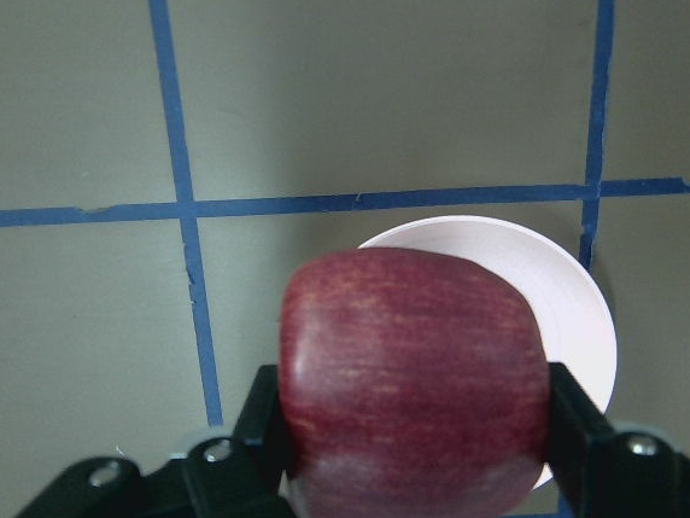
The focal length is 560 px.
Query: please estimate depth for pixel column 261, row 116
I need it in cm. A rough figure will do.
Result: It's roughly 32 centimetres from the lens.
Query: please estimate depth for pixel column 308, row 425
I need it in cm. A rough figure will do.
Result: It's roughly 13 centimetres from the lens.
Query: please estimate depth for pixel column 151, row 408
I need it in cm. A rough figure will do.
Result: It's roughly 38 centimetres from the lens.
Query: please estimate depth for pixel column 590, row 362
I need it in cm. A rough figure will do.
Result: It's roughly 34 centimetres from the lens.
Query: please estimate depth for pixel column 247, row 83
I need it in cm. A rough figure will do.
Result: It's roughly 32 centimetres from the lens.
